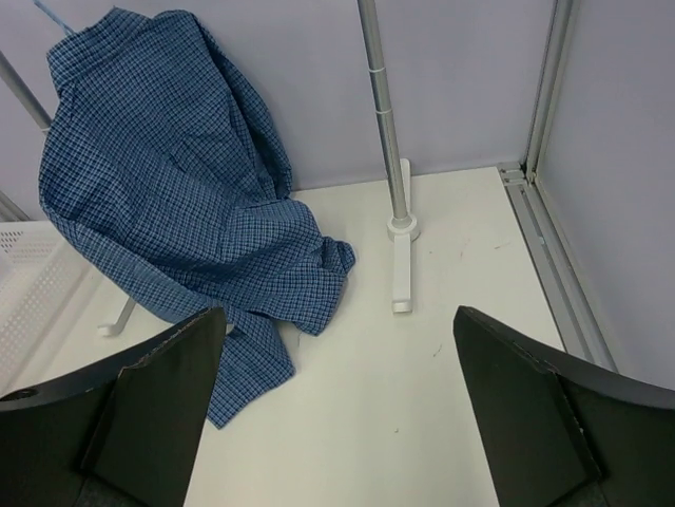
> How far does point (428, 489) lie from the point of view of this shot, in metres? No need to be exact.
From where the picture was taken, point (428, 489) is about 0.49 m away.
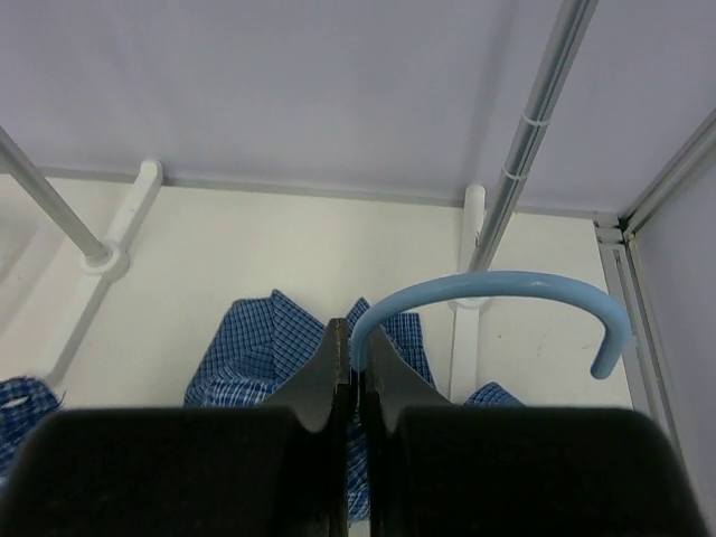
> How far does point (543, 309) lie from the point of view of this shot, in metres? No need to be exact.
From where the picture was taken, point (543, 309) is about 0.60 m away.
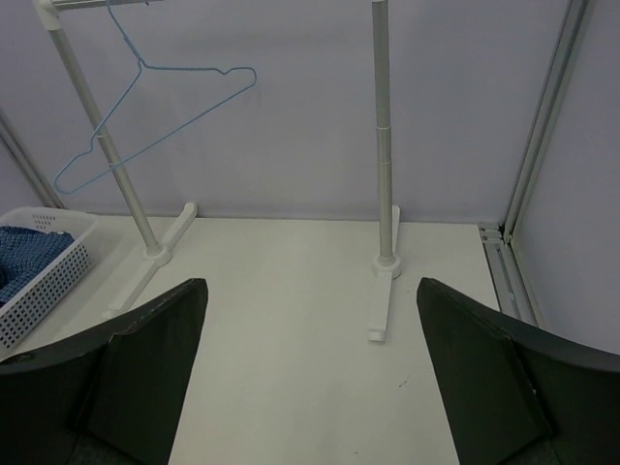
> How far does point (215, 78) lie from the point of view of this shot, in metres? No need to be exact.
From where the picture was taken, point (215, 78) is about 0.76 m away.
